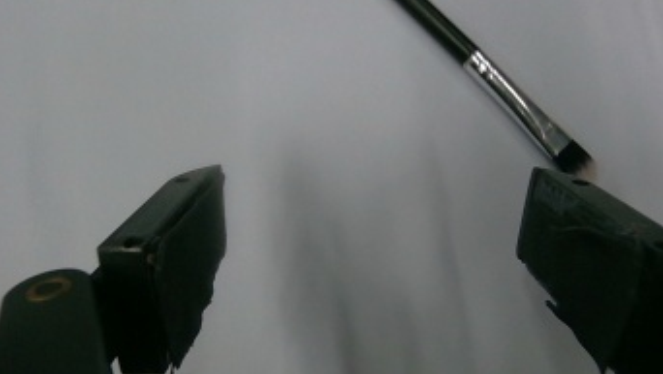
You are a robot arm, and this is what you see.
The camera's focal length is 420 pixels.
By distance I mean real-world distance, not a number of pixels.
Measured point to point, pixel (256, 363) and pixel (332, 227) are 4.8cm apart.
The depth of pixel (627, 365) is 7.3cm.
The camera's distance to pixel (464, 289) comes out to 13.1cm.
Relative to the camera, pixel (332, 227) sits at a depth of 13.4cm.
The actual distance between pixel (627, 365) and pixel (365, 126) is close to 9.1cm.
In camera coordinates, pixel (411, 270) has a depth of 13.2cm.
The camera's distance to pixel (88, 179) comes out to 14.0cm.
